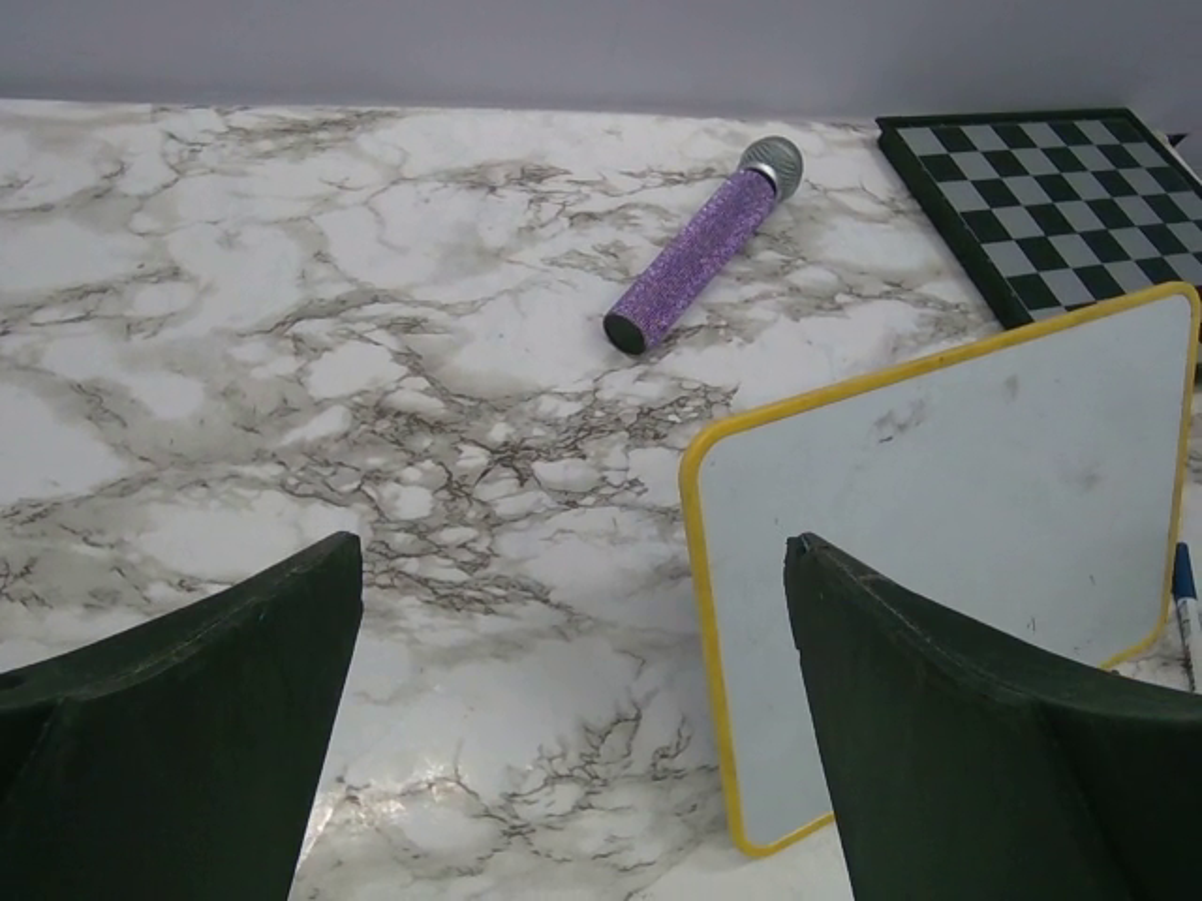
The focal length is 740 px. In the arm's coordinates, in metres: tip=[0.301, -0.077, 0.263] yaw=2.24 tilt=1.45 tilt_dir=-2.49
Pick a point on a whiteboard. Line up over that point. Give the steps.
Whiteboard: at (1000, 473)
Where the gripper would land: (503, 771)
Gap right in the picture ≈ 0.211 m
Gap up in the picture ≈ 0.111 m
Picture right, in the arm's axes = (cos(yaw), sin(yaw)) = (cos(2.24), sin(2.24)) = (-0.620, 0.784)
Picture up, in the arm's axes = (-sin(yaw), cos(yaw)) = (-0.784, -0.620)
Move = gap right × picture right + gap up × picture up = 0.211 × (-0.620, 0.784) + 0.111 × (-0.784, -0.620) = (-0.218, 0.097) m
Target = tip + move = (0.301, -0.077) + (-0.218, 0.097) = (0.083, 0.020) m
Length of the move = √((-0.218)² + 0.097²) = 0.239 m
Lined up to begin with (within 0.02 m)? 0.239 ≥ 0.02, so no
